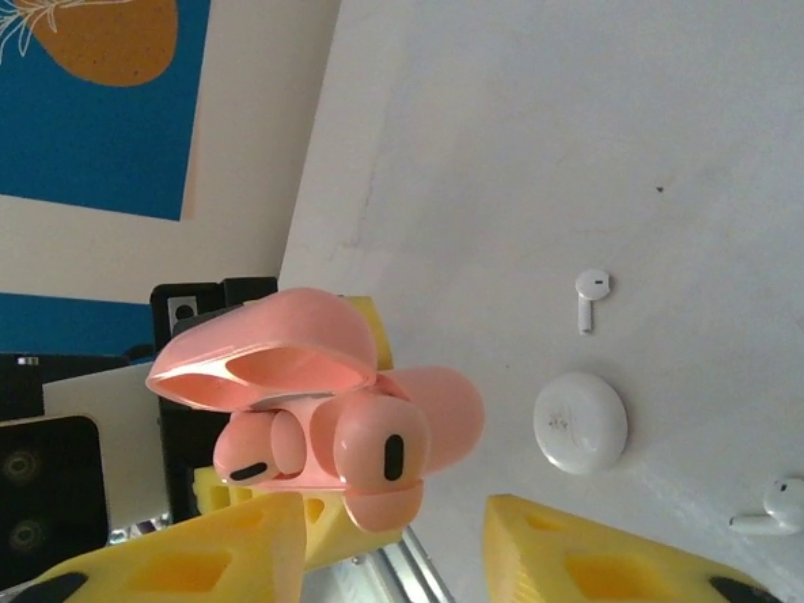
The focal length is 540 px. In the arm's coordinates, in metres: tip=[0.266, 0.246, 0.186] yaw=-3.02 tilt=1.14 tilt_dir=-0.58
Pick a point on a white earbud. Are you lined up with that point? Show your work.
White earbud: pixel (789, 499)
Going straight down, the gripper lands at: (394, 516)
Gap right in the picture ≈ -0.012 m (as if seen from straight overhead; perspective puts the point's pixel right of the landing spot)
Gap up in the picture ≈ -0.012 m (as if seen from straight overhead; perspective puts the point's pixel above the landing spot)
Picture right, in the arm's axes = (cos(yaw), sin(yaw)) = (cos(-3.02), sin(-3.02)) = (-0.993, -0.121)
Picture up, in the arm's axes = (-sin(yaw), cos(yaw)) = (0.121, -0.993)
Move = gap right × picture right + gap up × picture up = -0.012 × (-0.993, -0.121) + (-0.012) × (0.121, -0.993) = (0.010, 0.013) m
New position = tip + move = (0.266, 0.246) + (0.010, 0.013) = (0.276, 0.259) m
Length of the move = √(0.010² + 0.013²) = 0.016 m
Lined up (within 0.02 m)? 0.016 < 0.02, so yes
